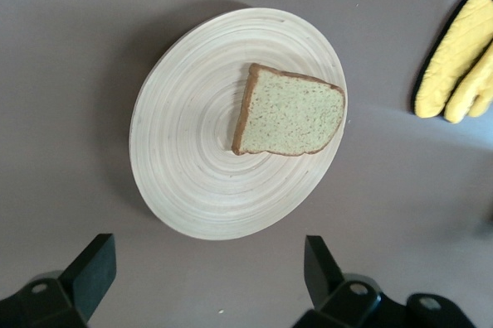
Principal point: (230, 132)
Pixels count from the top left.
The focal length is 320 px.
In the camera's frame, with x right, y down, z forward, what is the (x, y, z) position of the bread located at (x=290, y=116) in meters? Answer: (0.080, -0.022, 0.423)
